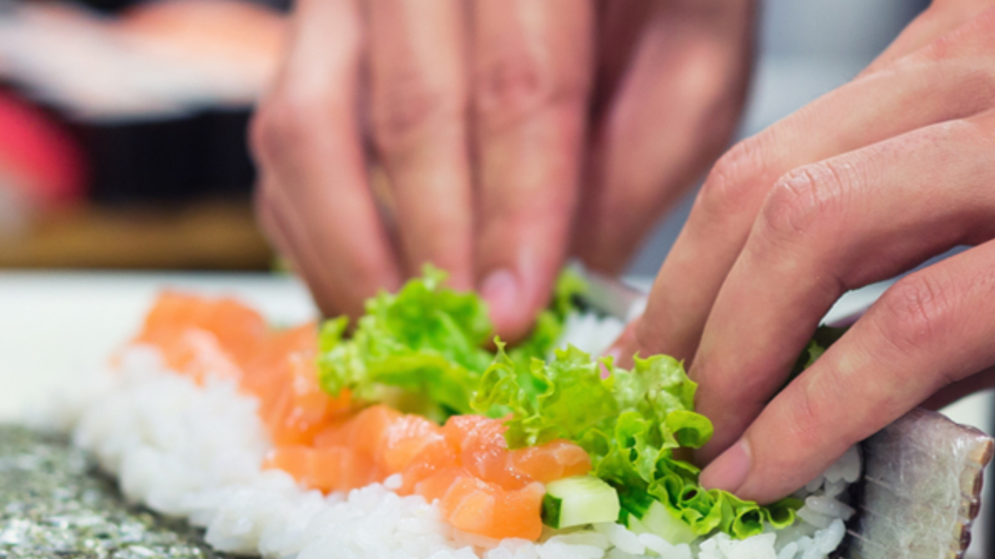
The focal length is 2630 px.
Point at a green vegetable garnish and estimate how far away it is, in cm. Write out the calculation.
Pixel: (541, 397)
Opposite edges: (333, 321), (798, 509)
Apparent size = √((798 − 333)² + (509 − 321)²) = 502 px
Actual size ≈ 9.3 cm
Depth = focal length × actual size ÷ apparent size = 2630 × 9.3 ÷ 502 = 48.7 cm
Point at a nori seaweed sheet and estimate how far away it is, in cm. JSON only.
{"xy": [77, 534], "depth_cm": 49.8}
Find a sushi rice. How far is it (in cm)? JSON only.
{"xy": [411, 534], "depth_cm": 46.5}
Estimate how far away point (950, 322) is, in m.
0.450
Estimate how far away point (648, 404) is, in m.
0.478
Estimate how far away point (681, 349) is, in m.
0.496
